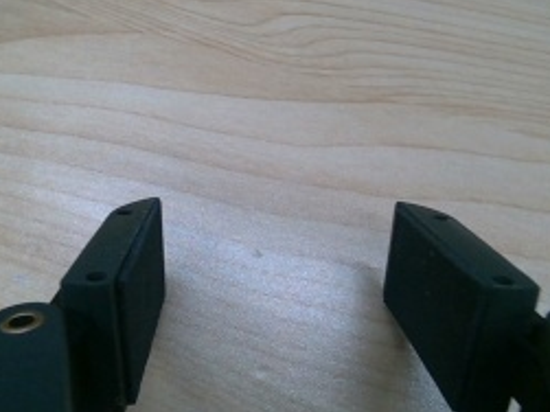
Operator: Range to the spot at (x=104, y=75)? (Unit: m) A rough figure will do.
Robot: 0.14
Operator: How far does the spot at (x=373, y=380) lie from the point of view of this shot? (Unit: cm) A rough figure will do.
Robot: 10
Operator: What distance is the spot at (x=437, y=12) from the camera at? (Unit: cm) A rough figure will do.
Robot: 17
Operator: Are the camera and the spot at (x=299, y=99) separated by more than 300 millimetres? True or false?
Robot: false
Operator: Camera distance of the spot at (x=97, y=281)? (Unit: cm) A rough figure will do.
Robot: 6
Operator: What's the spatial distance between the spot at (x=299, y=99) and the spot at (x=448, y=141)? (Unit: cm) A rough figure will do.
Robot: 4
